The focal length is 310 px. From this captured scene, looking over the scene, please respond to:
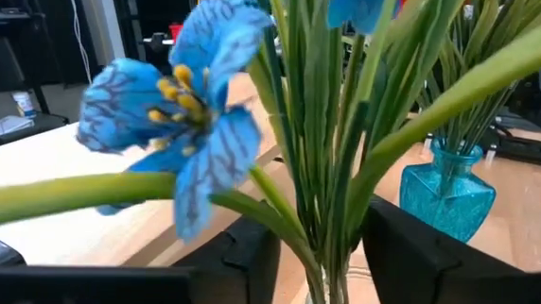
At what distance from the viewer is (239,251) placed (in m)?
0.065

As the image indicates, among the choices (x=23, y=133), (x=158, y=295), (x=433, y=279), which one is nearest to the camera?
(x=158, y=295)

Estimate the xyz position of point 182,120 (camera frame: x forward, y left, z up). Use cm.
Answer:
(7.0, 2.0, 0.7)

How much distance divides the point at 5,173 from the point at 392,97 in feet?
0.835

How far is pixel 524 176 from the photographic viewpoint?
1.599 feet

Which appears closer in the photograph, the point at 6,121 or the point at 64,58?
the point at 6,121

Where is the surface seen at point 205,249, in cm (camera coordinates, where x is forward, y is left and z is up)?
(6.7, 1.4, -2.1)

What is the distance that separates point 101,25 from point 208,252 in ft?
14.425

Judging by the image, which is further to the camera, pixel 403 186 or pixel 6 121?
pixel 6 121

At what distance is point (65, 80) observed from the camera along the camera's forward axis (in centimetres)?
370.2

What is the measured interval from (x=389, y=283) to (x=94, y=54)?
442.0cm

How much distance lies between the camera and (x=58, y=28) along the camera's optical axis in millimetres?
3484

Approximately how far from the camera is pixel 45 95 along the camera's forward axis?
357.6cm

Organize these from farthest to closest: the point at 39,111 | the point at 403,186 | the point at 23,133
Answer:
1. the point at 39,111
2. the point at 23,133
3. the point at 403,186

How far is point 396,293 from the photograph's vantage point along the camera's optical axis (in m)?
0.075

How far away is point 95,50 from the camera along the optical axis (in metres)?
3.747

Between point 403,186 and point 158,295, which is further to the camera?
point 403,186

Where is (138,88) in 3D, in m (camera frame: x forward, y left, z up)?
(0.071, 0.030, 0.015)

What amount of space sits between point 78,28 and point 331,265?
14.264 ft

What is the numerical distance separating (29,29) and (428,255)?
10.601ft

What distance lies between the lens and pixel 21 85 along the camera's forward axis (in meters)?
2.897

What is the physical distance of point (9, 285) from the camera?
3.8 cm

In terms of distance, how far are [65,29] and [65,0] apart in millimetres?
305
